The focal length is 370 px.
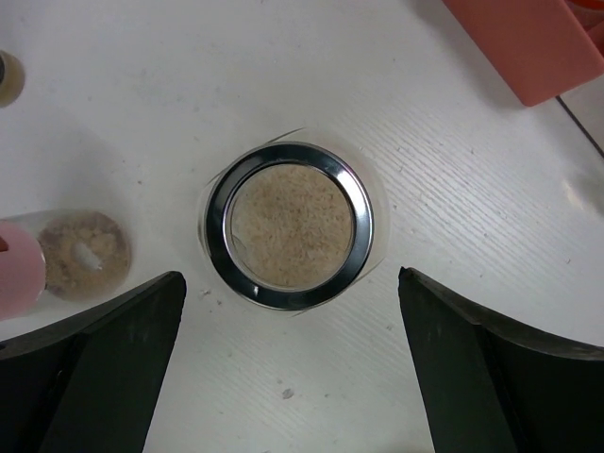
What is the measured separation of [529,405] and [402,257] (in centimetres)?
19.1

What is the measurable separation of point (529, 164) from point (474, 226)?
2.24 inches

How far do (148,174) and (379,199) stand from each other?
0.157 metres

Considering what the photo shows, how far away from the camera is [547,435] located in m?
0.062

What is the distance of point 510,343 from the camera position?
0.242 feet

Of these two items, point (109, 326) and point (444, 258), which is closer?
point (109, 326)

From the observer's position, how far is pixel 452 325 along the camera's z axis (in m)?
0.096

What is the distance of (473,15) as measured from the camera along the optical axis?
0.232 metres

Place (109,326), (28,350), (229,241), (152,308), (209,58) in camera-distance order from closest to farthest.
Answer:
(28,350)
(109,326)
(152,308)
(229,241)
(209,58)

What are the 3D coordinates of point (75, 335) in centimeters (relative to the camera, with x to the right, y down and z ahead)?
(-5.2, 2.4, 8.4)

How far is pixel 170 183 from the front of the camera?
0.823 feet

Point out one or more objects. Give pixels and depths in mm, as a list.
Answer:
- red tray (529, 42): 210 mm
- pink-capped bottle (19, 274): 160 mm

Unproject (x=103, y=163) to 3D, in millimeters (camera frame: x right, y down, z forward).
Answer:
(-136, -44, 250)

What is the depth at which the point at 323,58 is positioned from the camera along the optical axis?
0.815 feet

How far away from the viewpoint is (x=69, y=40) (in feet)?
0.811

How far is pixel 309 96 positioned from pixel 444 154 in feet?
0.324

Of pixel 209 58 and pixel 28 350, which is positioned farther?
pixel 209 58

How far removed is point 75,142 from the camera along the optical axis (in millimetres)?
250
